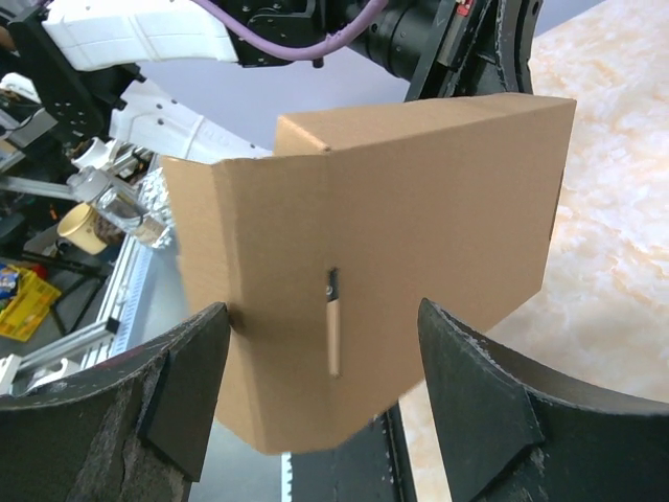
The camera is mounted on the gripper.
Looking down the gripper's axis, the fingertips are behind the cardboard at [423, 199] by 4 cm.
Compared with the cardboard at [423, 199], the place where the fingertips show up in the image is lower.
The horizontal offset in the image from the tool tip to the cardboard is 4 cm to the right.
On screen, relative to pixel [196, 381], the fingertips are higher.
